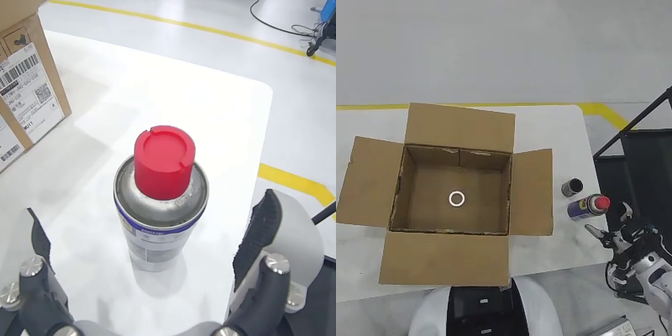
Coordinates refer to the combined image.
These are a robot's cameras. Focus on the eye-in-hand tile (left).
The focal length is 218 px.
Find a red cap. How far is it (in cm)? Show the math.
Location: (164, 160)
Edge pixels: (164, 125), (164, 200)
Apparent span = 200 − 125 = 75 px
Physical span ≈ 4.2 cm
Distance from the camera = focal length × physical span / apparent span = 218 × 4.2 / 75 = 12.2 cm
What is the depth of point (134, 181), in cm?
13.6
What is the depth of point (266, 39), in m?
1.827
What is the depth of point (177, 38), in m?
1.810
